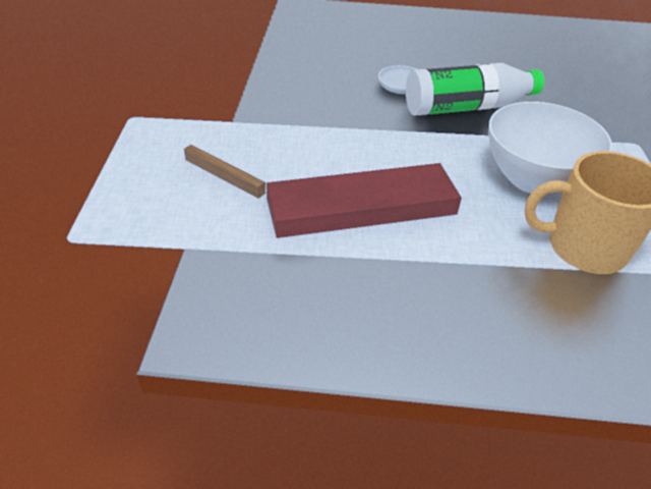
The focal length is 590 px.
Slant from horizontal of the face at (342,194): 0 degrees
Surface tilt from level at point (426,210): 90 degrees
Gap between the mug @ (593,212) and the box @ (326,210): 2.4 inches
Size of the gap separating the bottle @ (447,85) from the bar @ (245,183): 8.7 inches
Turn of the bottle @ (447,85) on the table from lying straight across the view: 13 degrees
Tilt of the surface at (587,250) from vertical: 3 degrees
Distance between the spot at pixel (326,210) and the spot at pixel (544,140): 10.7 inches
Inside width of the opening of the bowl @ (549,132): 4.6 inches
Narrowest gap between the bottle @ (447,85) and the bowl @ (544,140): 2.8 inches
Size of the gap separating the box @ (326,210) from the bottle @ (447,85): 4.3 inches
